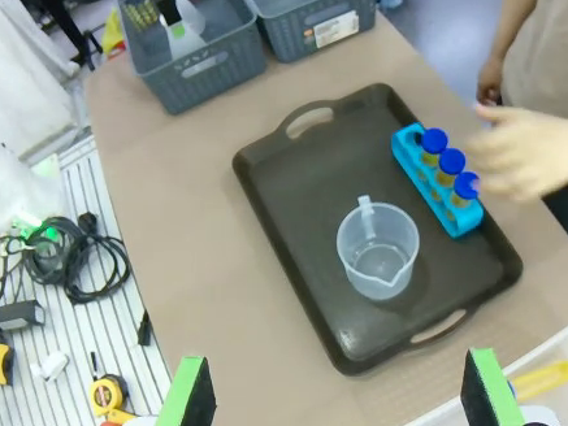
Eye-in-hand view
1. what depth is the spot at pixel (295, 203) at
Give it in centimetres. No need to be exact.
approx. 71 cm
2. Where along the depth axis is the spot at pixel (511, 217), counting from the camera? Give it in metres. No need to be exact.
approx. 0.63 m
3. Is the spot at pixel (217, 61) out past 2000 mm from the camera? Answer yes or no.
no
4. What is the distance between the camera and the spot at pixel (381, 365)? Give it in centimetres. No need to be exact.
approx. 56 cm
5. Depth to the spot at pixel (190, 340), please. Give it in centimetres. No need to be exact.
approx. 65 cm
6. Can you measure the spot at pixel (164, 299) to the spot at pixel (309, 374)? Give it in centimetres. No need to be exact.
approx. 25 cm
